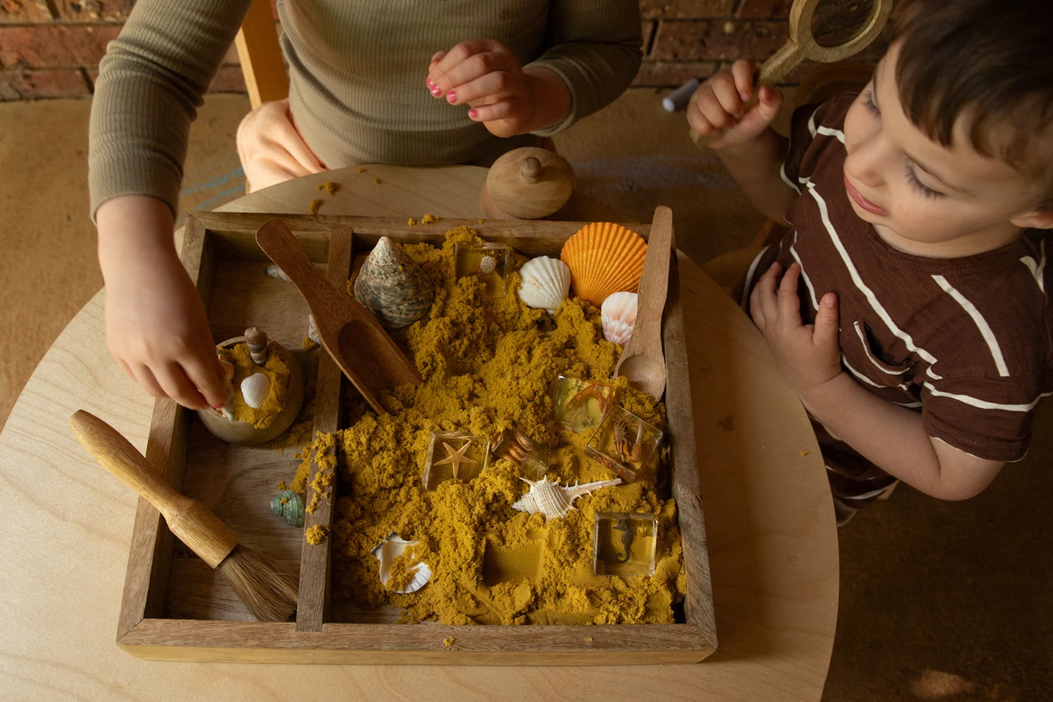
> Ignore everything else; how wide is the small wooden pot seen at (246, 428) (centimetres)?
7.8 cm, roughly.
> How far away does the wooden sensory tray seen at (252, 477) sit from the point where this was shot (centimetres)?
I'd estimate 68.1 cm.
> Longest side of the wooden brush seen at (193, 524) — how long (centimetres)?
I'd say 19.8 cm.
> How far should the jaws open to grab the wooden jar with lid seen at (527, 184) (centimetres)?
About 7.9 cm across.
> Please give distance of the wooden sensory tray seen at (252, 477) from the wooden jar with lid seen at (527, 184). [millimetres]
approx 311 mm
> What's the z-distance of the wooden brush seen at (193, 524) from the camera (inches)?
24.1 in or so.
